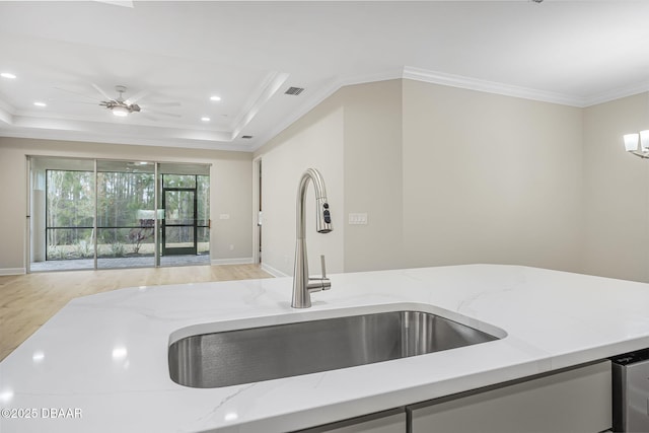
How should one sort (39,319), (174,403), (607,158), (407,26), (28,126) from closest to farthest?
(174,403) → (407,26) → (39,319) → (607,158) → (28,126)

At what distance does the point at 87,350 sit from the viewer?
725mm

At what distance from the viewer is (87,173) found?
6.90 meters

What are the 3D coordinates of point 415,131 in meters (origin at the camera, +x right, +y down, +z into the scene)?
(0.96, -0.90, 3.72)

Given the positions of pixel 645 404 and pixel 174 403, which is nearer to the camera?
pixel 174 403

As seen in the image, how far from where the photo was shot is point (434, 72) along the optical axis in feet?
12.3

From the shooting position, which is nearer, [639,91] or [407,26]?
[407,26]

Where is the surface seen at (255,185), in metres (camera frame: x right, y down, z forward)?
(-1.55, -0.70, 7.87)

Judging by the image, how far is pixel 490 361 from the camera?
668 millimetres

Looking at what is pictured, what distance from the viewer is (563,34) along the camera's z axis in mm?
2955

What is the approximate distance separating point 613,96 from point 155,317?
5.43 m

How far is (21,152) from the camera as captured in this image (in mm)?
6461

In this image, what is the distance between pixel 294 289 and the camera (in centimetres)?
104

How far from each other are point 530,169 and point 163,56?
4.39m

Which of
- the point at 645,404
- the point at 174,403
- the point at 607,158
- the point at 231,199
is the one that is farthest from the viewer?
the point at 231,199

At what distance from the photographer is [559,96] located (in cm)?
441

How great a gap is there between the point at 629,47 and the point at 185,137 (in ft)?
22.0

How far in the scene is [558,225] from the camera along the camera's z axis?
4.48 meters

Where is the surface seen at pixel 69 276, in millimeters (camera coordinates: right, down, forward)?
(-4489, 1053, 6219)

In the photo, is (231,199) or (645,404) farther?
(231,199)

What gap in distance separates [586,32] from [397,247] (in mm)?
2443

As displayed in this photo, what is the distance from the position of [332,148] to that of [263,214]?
127 inches

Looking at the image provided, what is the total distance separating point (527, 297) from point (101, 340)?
1219mm
